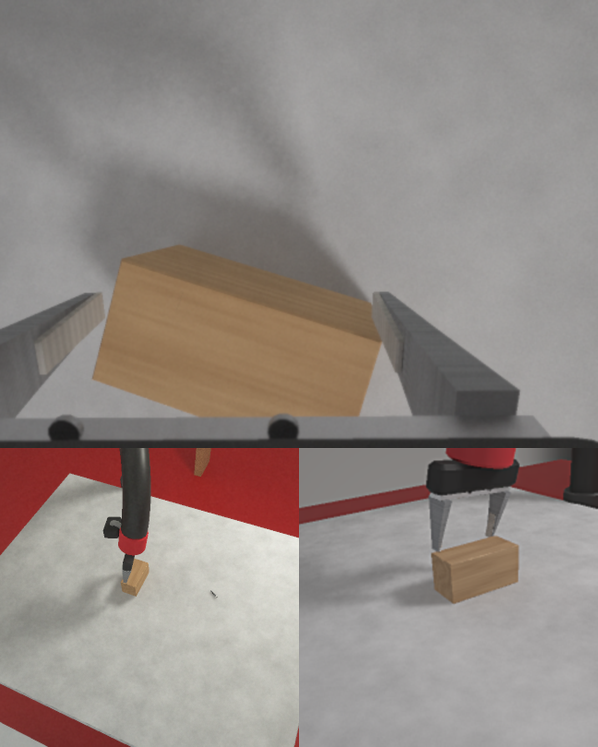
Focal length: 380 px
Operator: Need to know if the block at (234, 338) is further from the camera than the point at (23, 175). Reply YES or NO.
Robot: NO.
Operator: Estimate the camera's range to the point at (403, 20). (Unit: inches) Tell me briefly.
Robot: I'd say 6.4 in.
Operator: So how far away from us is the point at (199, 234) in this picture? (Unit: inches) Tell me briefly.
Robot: The camera is 7.0 in from the point at (199, 234).
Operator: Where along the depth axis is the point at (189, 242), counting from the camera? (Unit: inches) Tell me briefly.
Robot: About 7.1 in from the camera.
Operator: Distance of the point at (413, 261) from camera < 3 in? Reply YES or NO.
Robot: NO.
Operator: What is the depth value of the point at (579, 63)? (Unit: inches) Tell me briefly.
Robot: Looks like 6.2 in.
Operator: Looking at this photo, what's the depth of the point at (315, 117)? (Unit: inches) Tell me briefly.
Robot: Estimated at 6.7 in.
